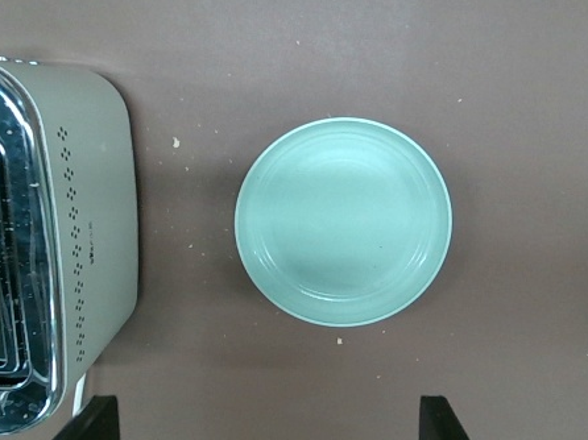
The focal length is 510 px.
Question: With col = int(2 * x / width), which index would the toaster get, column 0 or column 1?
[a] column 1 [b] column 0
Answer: b

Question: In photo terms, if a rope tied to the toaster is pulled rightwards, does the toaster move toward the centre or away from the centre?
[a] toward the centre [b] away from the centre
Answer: a

